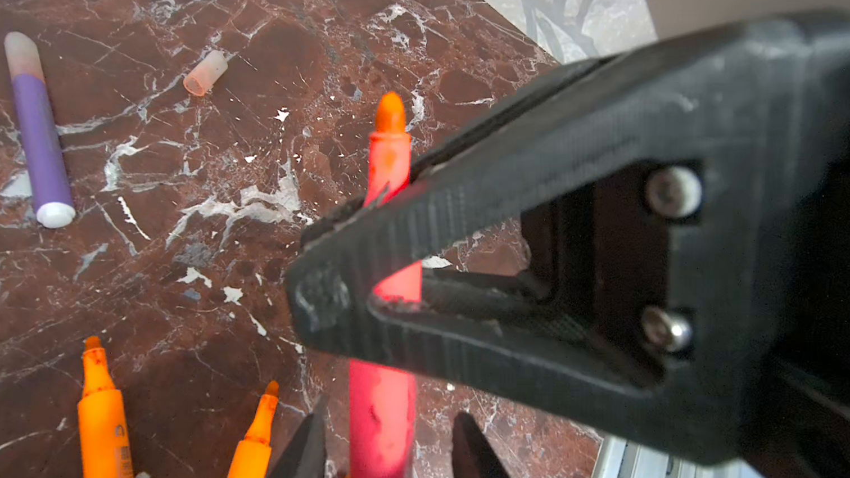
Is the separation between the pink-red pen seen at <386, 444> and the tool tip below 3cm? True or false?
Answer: true
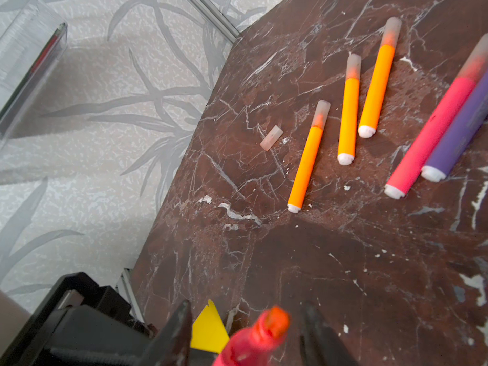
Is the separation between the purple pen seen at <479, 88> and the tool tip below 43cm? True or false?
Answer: true
